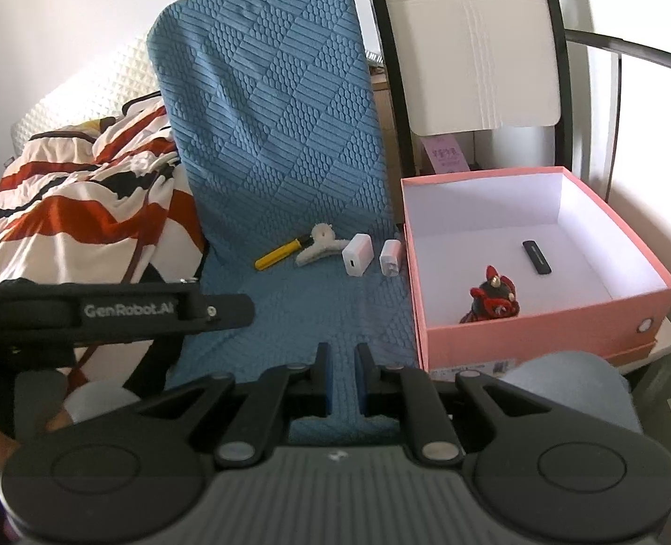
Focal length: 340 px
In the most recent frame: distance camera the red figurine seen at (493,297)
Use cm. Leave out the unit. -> 35.8
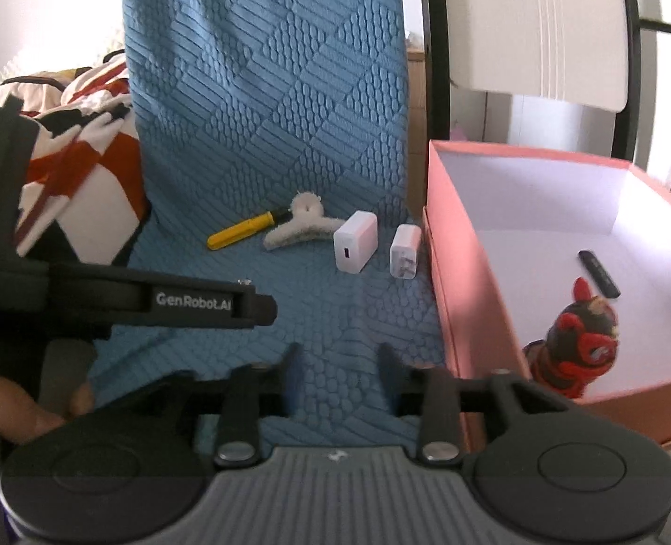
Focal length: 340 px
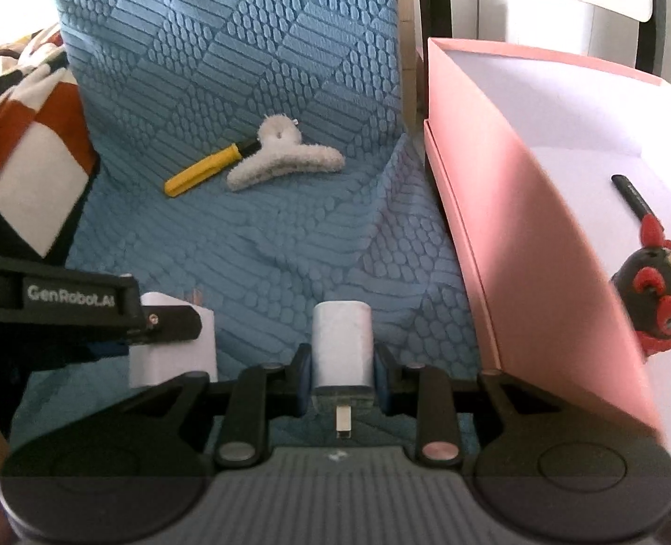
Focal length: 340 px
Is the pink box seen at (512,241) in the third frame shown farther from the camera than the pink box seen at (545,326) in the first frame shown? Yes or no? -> No.
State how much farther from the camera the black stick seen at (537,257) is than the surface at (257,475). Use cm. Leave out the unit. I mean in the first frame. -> 44.1
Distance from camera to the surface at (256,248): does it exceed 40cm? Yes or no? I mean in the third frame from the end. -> Yes.
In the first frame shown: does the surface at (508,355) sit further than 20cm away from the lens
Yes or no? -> Yes.
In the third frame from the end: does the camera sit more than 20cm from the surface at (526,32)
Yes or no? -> Yes.
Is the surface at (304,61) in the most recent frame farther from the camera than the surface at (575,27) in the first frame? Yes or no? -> No.
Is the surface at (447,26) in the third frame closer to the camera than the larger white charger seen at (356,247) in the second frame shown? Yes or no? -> Yes.
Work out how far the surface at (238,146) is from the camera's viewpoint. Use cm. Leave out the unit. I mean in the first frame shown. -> 56.2
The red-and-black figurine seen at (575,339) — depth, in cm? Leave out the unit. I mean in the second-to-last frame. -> 18.4
